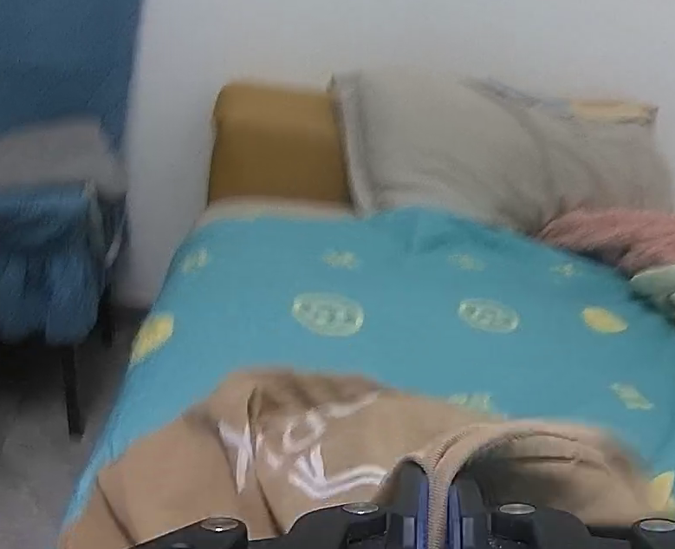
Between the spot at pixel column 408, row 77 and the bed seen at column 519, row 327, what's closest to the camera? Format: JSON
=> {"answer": "bed seen at column 519, row 327"}
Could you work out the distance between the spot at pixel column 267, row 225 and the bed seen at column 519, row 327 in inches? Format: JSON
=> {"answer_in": 16}
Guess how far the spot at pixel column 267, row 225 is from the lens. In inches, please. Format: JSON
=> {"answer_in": 38}
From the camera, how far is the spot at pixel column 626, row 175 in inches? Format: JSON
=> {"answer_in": 46}
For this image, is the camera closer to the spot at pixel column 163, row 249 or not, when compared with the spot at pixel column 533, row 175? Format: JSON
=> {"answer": false}
